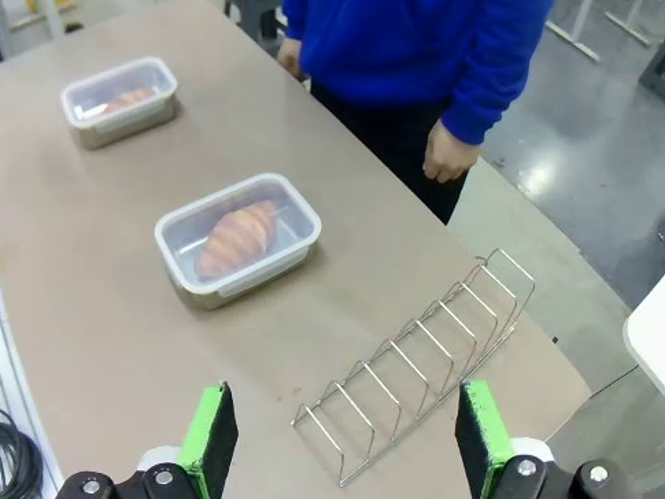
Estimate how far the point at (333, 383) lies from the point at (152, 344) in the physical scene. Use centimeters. 22.0
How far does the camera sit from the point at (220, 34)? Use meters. 0.969
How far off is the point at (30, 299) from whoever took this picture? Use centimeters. 58.1
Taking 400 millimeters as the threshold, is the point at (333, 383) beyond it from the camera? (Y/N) Y
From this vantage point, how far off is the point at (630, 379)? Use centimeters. 149.6
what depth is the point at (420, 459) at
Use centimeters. 50.8
